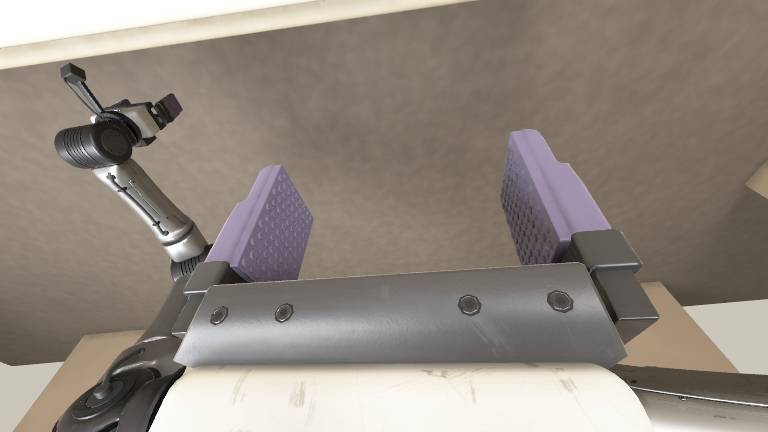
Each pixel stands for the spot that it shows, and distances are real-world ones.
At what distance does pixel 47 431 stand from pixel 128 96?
6.772 feet

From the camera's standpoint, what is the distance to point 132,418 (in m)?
0.319

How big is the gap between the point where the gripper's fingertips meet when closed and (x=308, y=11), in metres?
0.203

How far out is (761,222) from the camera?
148.7 centimetres

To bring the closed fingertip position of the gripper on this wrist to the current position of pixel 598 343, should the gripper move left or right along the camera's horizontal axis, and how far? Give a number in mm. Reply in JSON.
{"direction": "right", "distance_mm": 34}

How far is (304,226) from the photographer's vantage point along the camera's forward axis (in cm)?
13.9

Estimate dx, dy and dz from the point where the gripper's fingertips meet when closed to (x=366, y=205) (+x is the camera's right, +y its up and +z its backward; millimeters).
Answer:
(-86, 33, -1171)

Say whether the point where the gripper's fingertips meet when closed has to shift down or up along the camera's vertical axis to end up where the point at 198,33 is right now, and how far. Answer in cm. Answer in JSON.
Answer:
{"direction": "up", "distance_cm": 14.4}

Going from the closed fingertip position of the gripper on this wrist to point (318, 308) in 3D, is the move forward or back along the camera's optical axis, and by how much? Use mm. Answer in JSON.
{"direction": "back", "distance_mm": 63}

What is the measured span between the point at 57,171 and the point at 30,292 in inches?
45.14

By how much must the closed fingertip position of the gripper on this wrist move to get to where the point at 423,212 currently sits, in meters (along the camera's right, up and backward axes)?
(0.183, 0.001, -1.214)

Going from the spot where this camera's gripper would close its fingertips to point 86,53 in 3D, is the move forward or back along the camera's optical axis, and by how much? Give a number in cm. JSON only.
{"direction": "forward", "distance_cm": 12.5}

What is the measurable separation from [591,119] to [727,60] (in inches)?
16.04

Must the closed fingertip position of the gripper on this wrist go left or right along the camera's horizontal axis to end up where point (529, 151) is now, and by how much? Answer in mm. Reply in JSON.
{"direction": "right", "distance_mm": 45}

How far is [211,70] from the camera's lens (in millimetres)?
891

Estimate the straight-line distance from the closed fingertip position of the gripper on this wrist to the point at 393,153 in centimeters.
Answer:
101.7

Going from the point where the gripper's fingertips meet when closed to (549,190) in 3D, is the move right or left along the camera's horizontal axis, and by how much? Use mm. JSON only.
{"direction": "right", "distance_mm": 45}

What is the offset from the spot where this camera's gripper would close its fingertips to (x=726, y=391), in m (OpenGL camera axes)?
(0.214, -0.128, -0.050)

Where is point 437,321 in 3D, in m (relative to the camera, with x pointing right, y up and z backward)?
(0.011, -0.022, -0.059)

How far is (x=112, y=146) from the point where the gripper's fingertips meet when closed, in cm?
60.6
